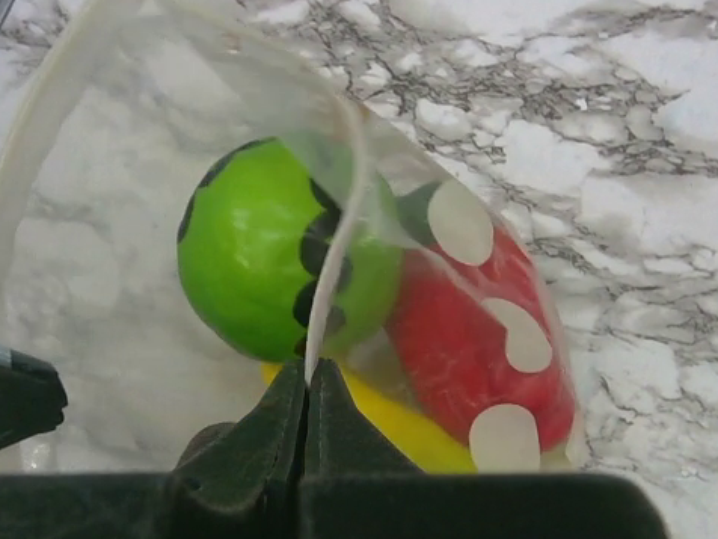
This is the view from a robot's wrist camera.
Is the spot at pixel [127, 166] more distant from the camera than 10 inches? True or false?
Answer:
True.
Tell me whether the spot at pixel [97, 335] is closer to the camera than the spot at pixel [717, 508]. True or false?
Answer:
False.
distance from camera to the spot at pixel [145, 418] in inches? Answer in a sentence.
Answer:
The picture puts the spot at pixel [145, 418] at a depth of 14.8 inches.
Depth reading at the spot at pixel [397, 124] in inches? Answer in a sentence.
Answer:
Seen from the camera, the spot at pixel [397, 124] lies at a depth of 15.3 inches.
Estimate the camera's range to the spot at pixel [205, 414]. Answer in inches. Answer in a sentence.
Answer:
Measured from the camera, the spot at pixel [205, 414] is 14.4 inches away.
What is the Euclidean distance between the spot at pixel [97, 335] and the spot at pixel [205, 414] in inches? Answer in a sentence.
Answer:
The segment joining the spot at pixel [97, 335] and the spot at pixel [205, 414] has a length of 3.9 inches.
